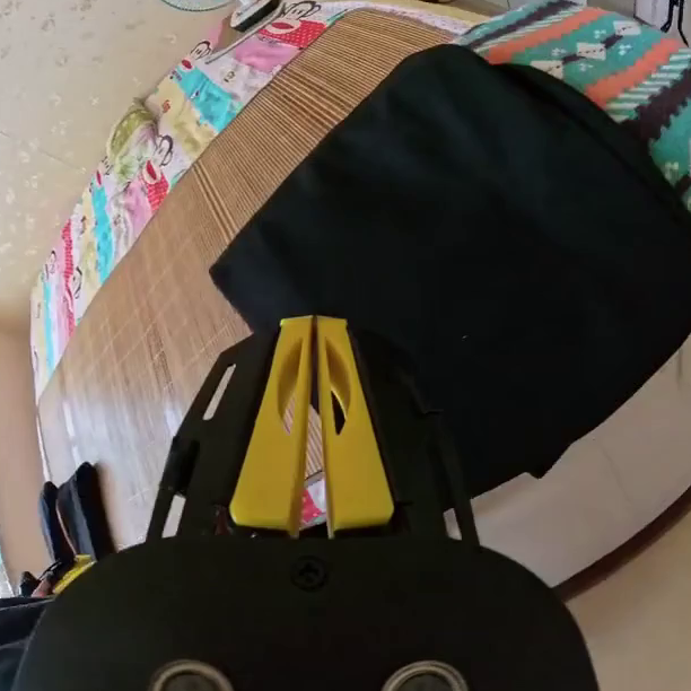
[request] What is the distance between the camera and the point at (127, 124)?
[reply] About 776 mm
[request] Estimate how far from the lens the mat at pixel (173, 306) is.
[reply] About 597 mm
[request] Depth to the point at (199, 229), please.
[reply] About 589 mm
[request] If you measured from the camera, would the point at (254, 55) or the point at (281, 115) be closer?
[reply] The point at (281, 115)
